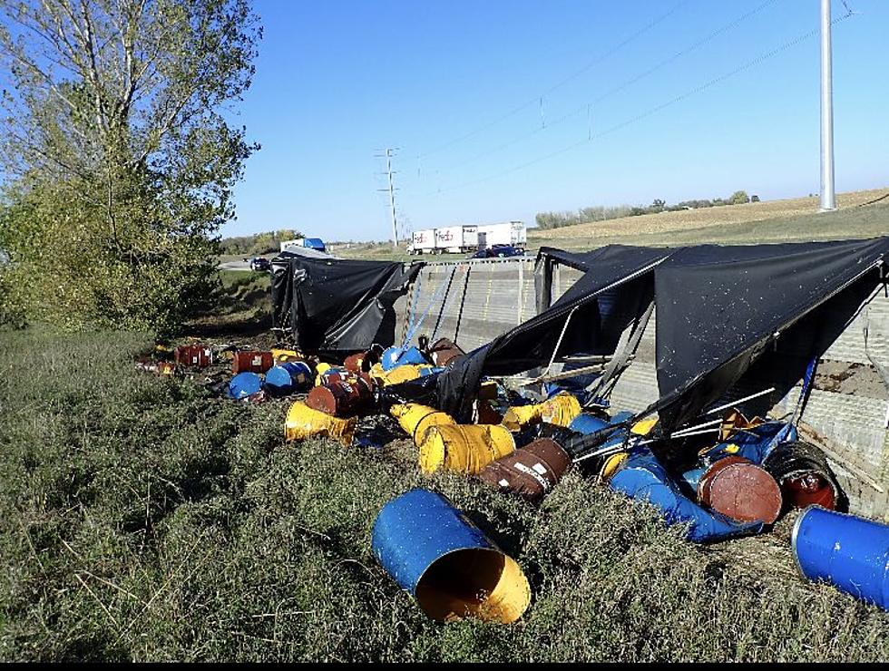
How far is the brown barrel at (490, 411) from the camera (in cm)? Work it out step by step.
Endpoints: (476, 415), (502, 415)
Real size ≈ 28.8 cm
Apparent size = 502 - 476 = 26 px
Focal length ≈ 650 px
Depth = focal length × real size / apparent size = 650 × 28.8 / 26 = 720.0 cm
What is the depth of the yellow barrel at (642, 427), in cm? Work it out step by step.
Endpoints: (630, 431), (658, 417)
Real size ≈ 28.2 cm
Apparent size = √((658 - 630)² + (431 - 417)²) = 31 px
Depth = focal length × real size / apparent size = 650 × 28.2 / 31 = 591.3 cm
